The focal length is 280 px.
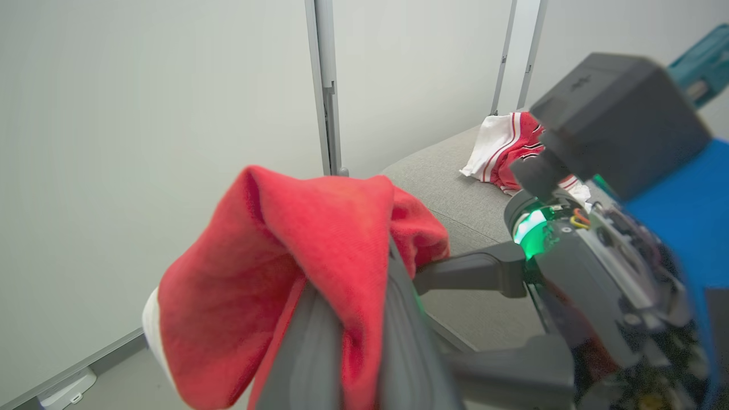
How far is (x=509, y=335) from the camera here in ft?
1.38

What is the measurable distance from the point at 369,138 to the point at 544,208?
80.8cm

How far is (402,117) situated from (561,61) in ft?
2.63

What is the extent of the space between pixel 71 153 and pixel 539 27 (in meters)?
1.61

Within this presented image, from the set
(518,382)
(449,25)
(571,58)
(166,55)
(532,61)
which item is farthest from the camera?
(532,61)

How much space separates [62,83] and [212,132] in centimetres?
23.5

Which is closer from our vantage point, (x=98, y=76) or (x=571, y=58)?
(x=98, y=76)

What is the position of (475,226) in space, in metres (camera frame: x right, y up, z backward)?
(0.180, -0.050, -0.447)

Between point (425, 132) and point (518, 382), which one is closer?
point (518, 382)

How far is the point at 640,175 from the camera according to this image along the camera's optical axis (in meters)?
0.07

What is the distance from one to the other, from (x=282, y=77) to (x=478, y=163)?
47.9 centimetres

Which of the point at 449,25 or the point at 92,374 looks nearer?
the point at 92,374

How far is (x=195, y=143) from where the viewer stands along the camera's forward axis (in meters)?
0.57

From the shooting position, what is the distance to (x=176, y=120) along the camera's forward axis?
529 mm

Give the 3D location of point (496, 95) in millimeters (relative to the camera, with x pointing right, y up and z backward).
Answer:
(681, 513, -1419)

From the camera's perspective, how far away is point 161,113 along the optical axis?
507 millimetres

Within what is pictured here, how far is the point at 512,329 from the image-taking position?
16.18 inches

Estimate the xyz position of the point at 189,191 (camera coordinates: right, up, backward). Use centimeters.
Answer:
(-37.7, 1.0, -59.1)

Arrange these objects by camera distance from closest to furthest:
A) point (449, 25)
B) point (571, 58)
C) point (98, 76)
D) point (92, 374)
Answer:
point (98, 76) → point (92, 374) → point (449, 25) → point (571, 58)

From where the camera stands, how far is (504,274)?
13.9 cm

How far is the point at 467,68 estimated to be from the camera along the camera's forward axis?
1150 mm

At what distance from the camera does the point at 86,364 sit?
0.56m

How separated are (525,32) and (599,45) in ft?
0.99
